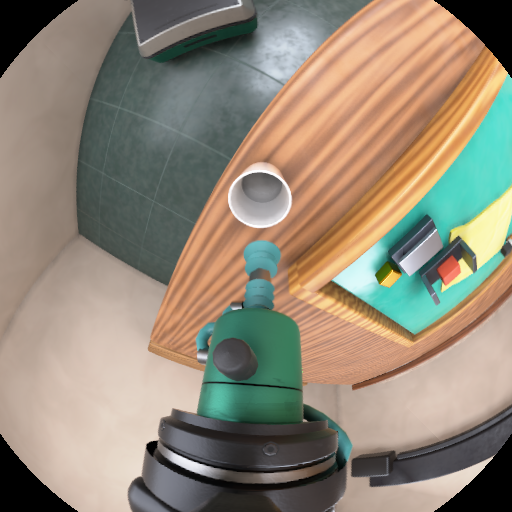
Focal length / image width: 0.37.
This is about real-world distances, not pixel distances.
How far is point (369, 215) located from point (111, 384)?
1490mm

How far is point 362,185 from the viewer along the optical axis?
19.0 cm

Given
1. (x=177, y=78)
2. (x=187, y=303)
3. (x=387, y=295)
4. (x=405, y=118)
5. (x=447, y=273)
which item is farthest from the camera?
(x=177, y=78)

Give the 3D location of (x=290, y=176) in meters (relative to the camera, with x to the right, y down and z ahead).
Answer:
(0.039, -0.089, 0.195)

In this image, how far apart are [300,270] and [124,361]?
1.358 m

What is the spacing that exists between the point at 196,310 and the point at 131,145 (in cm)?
100.1

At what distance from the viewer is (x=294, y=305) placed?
348 mm

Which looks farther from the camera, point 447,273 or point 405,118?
point 447,273

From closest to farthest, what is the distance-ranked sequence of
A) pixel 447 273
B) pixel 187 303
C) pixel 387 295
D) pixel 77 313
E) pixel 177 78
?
pixel 447 273 < pixel 387 295 < pixel 187 303 < pixel 177 78 < pixel 77 313

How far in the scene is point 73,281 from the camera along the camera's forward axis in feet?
3.164

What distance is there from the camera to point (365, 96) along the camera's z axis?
0.400 feet

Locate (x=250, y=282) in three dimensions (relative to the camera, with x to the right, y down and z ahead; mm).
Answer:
(-3, 14, 99)

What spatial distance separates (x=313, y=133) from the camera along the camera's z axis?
16.0cm

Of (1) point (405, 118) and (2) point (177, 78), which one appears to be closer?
(1) point (405, 118)

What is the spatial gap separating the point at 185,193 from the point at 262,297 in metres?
1.025

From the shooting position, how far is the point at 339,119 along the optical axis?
0.146m

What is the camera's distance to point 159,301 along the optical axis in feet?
4.524

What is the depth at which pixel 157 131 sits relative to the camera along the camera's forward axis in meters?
0.724

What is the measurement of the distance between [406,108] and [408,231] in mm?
158

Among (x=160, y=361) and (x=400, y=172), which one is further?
(x=160, y=361)

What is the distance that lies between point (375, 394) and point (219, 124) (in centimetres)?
255.2

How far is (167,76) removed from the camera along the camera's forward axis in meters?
0.530

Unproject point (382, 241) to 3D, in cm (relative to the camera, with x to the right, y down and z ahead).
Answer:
(16.5, -1.9, 20.6)
